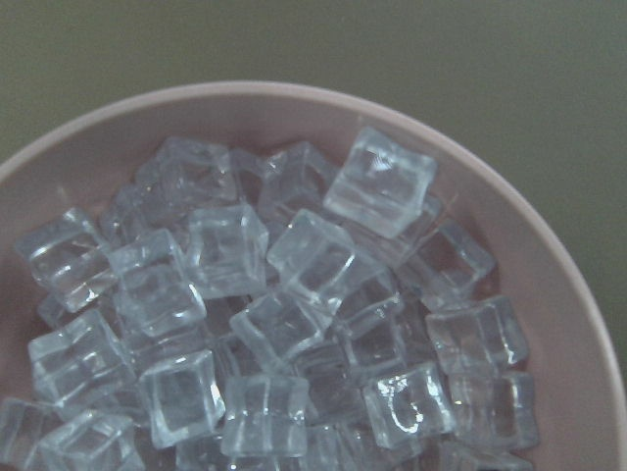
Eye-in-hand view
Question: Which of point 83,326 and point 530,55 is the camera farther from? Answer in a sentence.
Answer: Between point 83,326 and point 530,55, the one lying at greater depth is point 530,55.

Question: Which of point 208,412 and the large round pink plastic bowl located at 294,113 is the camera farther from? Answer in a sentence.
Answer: Between point 208,412 and the large round pink plastic bowl located at 294,113, the one lying at greater depth is point 208,412.

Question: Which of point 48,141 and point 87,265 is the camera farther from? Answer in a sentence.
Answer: Between point 48,141 and point 87,265, the one lying at greater depth is point 87,265.

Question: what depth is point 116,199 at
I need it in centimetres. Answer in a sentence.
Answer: From the look of it, point 116,199 is 14.6 cm from the camera.

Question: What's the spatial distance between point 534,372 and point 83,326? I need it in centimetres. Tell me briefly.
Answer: The distance from point 534,372 to point 83,326 is 14.9 cm.

